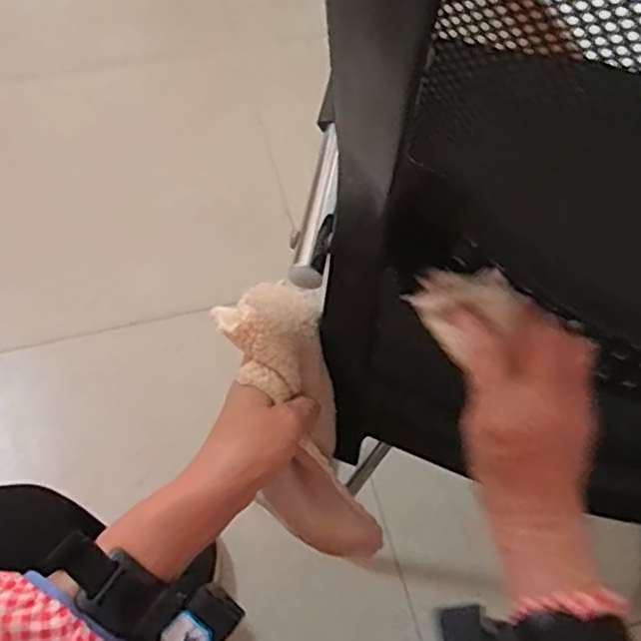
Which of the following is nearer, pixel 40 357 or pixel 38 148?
pixel 40 357

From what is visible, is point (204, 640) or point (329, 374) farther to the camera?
point (329, 374)

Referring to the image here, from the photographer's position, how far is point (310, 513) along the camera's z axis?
0.479m

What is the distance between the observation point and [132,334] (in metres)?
1.093

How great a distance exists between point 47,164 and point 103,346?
36.9cm

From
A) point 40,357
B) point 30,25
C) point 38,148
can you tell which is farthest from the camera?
point 30,25

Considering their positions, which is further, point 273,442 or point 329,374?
point 329,374

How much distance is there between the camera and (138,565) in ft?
1.221

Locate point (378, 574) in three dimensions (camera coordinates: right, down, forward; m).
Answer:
(0.080, 0.347, 0.910)

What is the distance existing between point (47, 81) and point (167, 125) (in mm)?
338

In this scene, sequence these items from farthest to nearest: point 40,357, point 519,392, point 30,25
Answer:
point 30,25 → point 40,357 → point 519,392

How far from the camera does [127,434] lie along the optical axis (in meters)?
1.027

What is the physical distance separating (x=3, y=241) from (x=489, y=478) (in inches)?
38.97

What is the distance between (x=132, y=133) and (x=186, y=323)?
38.9 centimetres

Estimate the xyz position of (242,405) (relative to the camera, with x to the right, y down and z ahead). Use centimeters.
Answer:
(-4.9, 5.3, 41.7)

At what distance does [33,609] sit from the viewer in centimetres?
34.6

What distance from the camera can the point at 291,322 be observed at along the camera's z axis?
45.2cm

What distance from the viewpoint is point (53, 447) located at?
100.4cm

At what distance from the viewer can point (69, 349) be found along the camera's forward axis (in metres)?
1.071

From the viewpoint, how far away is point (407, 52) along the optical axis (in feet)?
0.622

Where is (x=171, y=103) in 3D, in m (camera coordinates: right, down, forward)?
(-0.270, -0.393, 1.208)

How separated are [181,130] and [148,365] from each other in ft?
1.373

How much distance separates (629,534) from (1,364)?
970 millimetres
